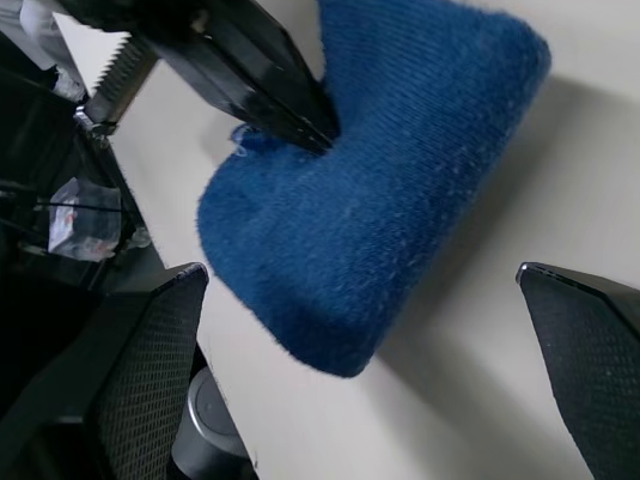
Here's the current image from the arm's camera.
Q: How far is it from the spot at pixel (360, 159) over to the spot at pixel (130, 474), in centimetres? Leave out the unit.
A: 8.1
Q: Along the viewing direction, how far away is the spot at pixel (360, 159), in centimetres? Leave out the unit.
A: 11.5
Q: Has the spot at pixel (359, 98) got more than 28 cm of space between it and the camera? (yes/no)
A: no
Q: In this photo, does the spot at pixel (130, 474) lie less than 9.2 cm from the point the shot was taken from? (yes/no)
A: yes
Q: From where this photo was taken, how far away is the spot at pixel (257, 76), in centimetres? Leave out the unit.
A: 12.9
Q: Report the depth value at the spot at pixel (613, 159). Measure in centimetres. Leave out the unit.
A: 9.8
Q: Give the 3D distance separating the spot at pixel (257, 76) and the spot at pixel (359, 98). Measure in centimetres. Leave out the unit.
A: 3.0
